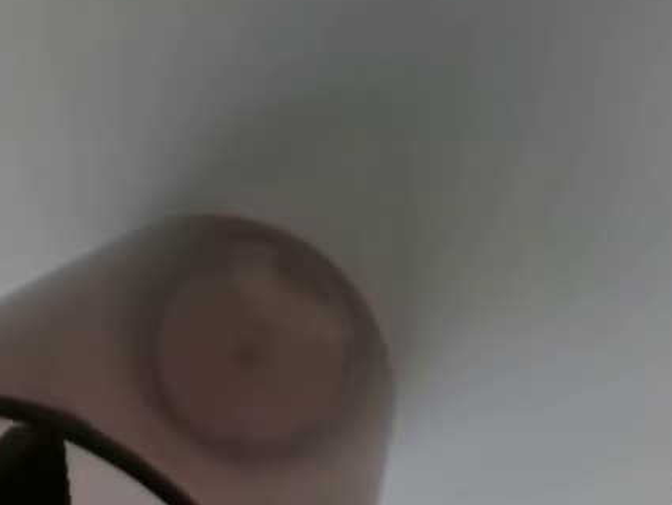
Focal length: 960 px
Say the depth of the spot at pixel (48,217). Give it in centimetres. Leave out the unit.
19.4
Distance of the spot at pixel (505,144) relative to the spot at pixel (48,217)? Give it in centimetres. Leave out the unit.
9.2
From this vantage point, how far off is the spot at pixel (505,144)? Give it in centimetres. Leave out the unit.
17.5
